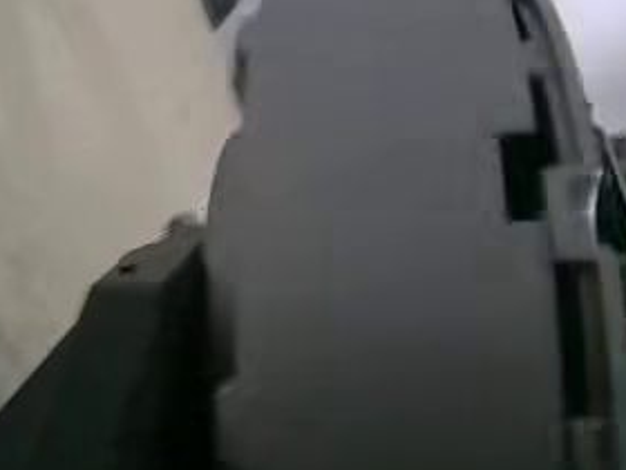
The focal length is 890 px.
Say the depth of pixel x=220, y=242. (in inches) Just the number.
3.1
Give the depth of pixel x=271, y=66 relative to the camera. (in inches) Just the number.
3.6
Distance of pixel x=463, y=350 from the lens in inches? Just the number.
2.9
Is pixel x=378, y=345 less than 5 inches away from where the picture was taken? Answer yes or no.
yes
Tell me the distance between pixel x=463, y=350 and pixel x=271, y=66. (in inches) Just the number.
1.5
